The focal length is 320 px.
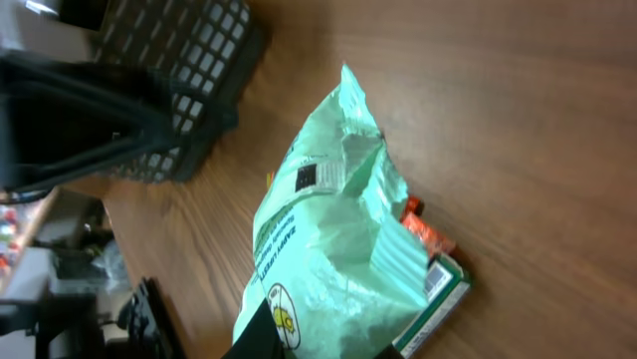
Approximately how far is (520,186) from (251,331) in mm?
257

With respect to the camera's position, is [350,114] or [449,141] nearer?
[350,114]

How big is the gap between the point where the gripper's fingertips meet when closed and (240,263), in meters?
0.358

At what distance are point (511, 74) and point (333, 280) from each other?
0.985 feet

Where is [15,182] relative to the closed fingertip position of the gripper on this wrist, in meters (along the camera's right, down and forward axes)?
(-0.133, -0.033, 0.048)

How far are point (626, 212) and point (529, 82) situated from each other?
0.124 metres

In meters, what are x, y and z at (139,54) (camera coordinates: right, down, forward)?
(-0.246, -0.174, 0.448)

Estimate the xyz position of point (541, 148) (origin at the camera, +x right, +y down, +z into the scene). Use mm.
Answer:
(178, -24, 251)

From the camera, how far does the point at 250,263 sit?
16.42 inches

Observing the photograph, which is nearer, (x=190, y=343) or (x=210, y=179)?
(x=190, y=343)

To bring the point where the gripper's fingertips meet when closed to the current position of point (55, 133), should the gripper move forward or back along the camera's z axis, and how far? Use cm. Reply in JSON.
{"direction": "forward", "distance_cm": 5.0}

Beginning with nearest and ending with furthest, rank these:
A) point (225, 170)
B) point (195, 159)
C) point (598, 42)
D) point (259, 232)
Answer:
point (259, 232) → point (598, 42) → point (225, 170) → point (195, 159)

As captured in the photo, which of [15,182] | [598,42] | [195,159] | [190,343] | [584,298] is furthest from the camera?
[195,159]

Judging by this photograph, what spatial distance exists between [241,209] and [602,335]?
39.2 centimetres

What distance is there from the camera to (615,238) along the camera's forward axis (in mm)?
208

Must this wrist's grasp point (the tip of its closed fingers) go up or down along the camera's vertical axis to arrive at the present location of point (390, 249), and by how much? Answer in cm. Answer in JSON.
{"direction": "up", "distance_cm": 2.0}

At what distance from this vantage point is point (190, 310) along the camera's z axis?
1.526ft

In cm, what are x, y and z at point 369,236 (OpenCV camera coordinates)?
(1.2, 1.3, 7.2)

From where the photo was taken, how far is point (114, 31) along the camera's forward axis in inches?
16.53

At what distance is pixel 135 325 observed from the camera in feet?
1.610

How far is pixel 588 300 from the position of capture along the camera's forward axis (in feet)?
0.679

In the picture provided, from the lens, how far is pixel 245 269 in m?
0.419

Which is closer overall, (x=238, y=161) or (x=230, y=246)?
(x=230, y=246)

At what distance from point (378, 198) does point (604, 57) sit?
0.925 ft

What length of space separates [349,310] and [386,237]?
0.70 inches

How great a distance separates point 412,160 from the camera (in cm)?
31.8

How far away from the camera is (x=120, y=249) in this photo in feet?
2.230
